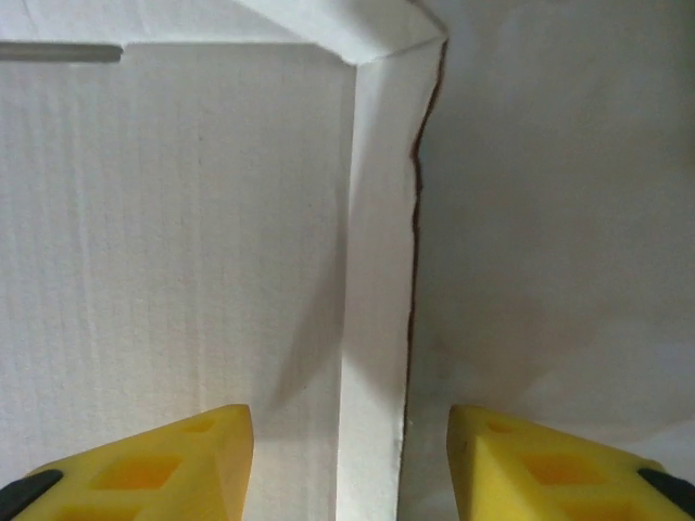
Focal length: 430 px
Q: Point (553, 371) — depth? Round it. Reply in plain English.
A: The distance between the lens and point (553, 371) is 10 cm.
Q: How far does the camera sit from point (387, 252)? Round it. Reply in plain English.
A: The distance from the camera to point (387, 252) is 9 cm.
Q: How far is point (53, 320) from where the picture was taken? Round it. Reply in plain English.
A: The picture puts point (53, 320) at a depth of 10 cm.
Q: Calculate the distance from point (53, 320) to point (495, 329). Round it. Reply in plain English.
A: The distance from point (53, 320) to point (495, 329) is 10 cm.
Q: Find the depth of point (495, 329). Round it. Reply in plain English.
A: Point (495, 329) has a depth from the camera of 9 cm.
